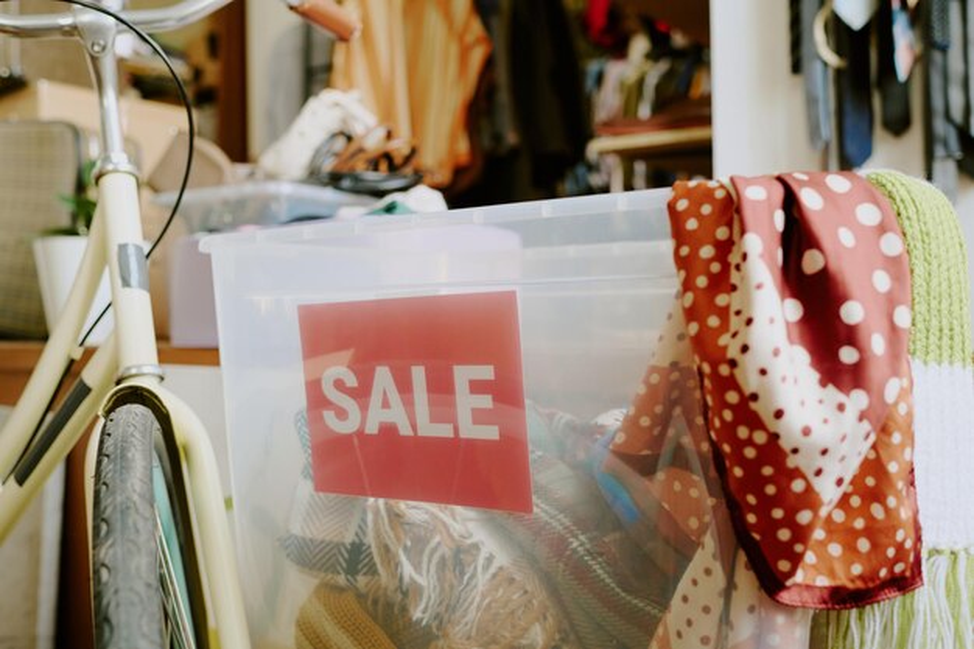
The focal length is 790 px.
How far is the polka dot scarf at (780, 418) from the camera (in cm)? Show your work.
Edges: (775, 175), (831, 610)
True size ≈ 24.5 cm
Size in the image = √((831 − 775)² + (610 − 175)²) = 439 px
Depth = focal length × true size / size in the image = 790 × 24.5 / 439 = 44.1 cm
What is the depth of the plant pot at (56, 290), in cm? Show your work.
Edges: (68, 235), (88, 346)
True size ≈ 17.4 cm
Size in the image = √((88 − 68)² + (346 − 235)²) = 113 px
Depth = focal length × true size / size in the image = 790 × 17.4 / 113 = 121.6 cm
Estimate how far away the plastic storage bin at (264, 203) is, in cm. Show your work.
Edges: (180, 219), (374, 198)
True size ≈ 32.9 cm
Size in the image = √((374 − 180)² + (219 − 198)²) = 195 px
Depth = focal length × true size / size in the image = 790 × 32.9 / 195 = 133.3 cm
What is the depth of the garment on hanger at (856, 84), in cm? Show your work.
Edges: (842, 21), (847, 169)
True size ≈ 21.8 cm
Size in the image = √((847 − 842)² + (169 − 21)²) = 148 px
Depth = focal length × true size / size in the image = 790 × 21.8 / 148 = 116.4 cm
